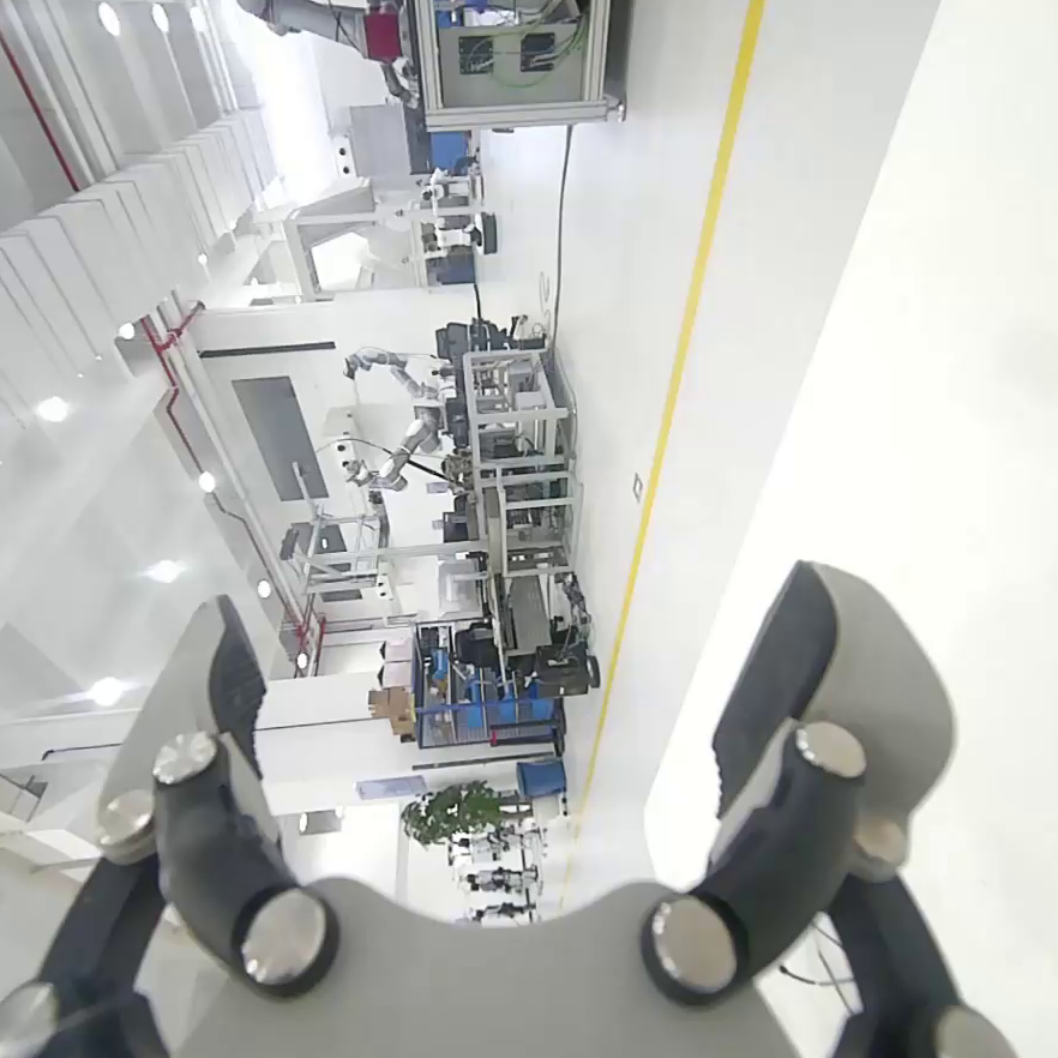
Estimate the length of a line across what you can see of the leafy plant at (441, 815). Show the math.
Actual size ≈ 114.3 cm
Opposite edges: (403, 828), (497, 797)
Size in pixels = √((497 − 403)² + (828 − 797)²) = 99 px
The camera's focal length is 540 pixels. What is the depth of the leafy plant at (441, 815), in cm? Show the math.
Depth = focal length × actual size ÷ size in pixels = 540 × 114.3 ÷ 99 = 623.5 cm
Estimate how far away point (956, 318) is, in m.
0.232
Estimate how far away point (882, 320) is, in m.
0.273
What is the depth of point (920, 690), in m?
0.079
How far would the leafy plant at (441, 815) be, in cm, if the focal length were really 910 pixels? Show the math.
Depth = focal length × actual size ÷ size in pixels = 910 × 114.3 ÷ 99 = 1050.6 cm
